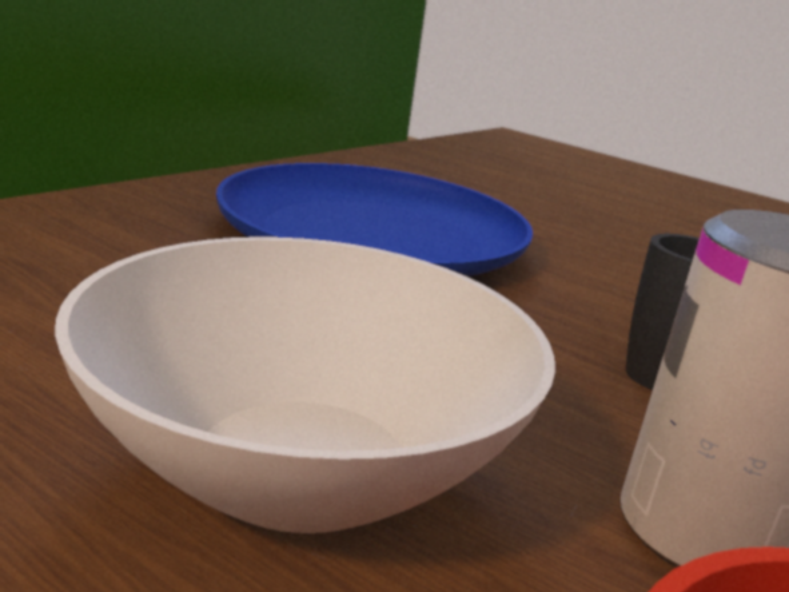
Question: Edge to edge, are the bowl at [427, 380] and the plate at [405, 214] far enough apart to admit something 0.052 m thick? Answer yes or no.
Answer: Yes

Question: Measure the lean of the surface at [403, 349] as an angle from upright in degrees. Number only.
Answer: 39

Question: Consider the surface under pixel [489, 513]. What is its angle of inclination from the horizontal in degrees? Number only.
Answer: 0

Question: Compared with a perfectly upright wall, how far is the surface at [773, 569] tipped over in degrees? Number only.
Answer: 0

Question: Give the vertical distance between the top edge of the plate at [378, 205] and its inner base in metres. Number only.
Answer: 0.022

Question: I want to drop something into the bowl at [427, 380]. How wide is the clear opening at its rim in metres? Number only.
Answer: 0.165

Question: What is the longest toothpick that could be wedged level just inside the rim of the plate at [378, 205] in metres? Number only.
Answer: 0.217

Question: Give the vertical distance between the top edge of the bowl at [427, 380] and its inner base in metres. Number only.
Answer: 0.060

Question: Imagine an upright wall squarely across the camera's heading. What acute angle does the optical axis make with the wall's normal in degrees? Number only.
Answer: 23

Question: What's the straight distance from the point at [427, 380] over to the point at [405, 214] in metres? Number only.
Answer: 0.310

